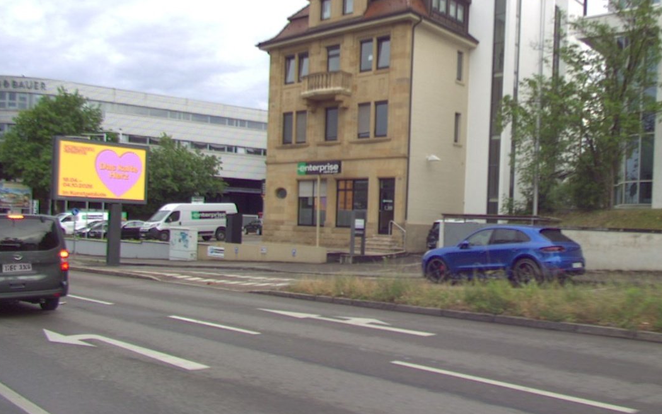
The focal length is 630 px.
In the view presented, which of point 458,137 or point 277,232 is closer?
point 458,137

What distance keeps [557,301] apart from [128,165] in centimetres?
2796

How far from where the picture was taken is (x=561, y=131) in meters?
19.8

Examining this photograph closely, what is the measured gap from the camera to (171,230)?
139ft

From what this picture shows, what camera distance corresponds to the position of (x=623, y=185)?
22571mm

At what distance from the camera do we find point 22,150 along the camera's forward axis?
71696 millimetres

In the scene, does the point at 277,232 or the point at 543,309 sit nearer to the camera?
the point at 543,309

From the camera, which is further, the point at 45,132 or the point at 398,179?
the point at 45,132

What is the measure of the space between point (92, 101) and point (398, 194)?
198 feet

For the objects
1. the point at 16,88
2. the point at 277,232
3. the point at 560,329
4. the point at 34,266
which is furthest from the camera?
the point at 16,88

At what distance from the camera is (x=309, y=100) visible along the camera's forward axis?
107 feet

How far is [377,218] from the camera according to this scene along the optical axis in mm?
30500

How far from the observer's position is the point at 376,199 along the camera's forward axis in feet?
100

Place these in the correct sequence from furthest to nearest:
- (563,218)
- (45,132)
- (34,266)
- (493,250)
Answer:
(45,132), (563,218), (493,250), (34,266)

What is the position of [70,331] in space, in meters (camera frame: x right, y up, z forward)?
(-4.11, -1.95, 10.72)

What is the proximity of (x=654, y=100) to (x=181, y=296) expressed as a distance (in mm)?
16475

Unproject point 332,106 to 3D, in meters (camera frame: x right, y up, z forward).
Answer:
(0.19, 5.00, 32.85)

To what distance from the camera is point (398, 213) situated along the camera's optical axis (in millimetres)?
29420

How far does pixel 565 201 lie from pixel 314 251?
13265 millimetres

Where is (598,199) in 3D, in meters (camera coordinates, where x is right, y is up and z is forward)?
(9.19, 0.27, 20.65)

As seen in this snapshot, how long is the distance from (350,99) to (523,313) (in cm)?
2286

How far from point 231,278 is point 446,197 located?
1298 cm

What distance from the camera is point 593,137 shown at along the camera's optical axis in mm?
17879
